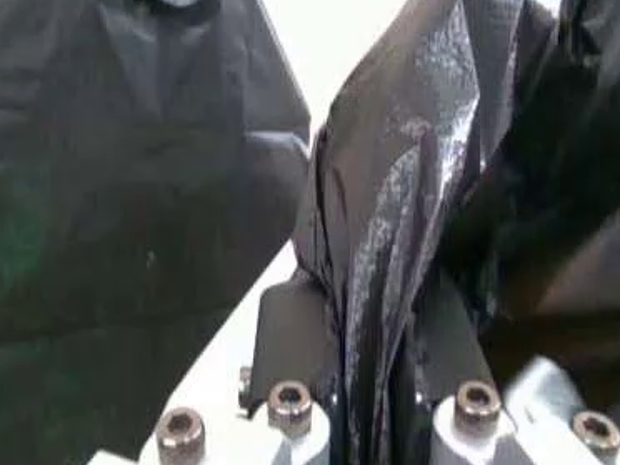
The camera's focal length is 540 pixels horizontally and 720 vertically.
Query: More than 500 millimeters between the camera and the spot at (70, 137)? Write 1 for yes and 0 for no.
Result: 0
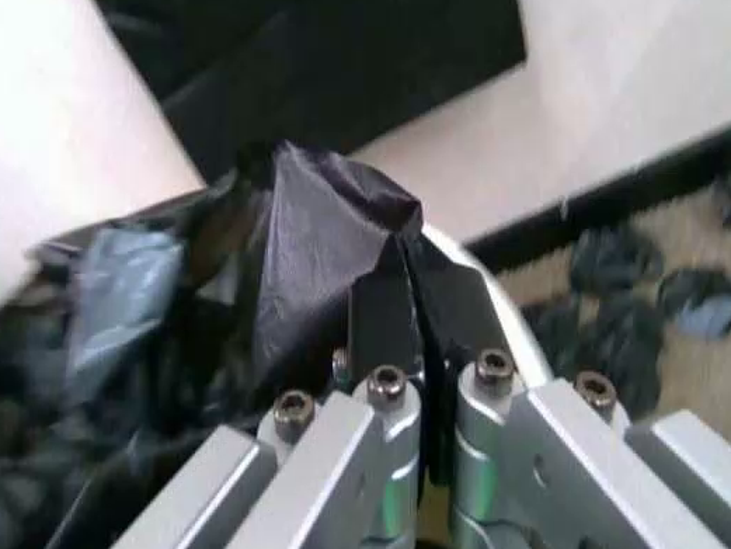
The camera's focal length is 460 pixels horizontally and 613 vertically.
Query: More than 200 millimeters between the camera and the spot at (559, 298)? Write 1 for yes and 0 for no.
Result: 1
